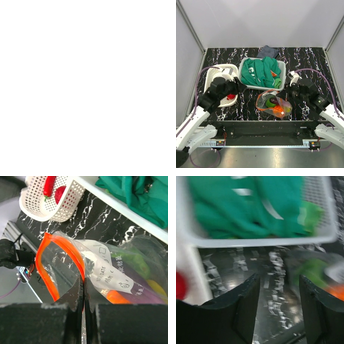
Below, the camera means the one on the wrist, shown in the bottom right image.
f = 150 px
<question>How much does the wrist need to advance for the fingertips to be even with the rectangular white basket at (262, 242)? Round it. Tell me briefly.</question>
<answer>Something like 4 in.</answer>
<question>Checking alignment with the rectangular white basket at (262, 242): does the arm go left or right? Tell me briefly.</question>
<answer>Hmm, left.</answer>
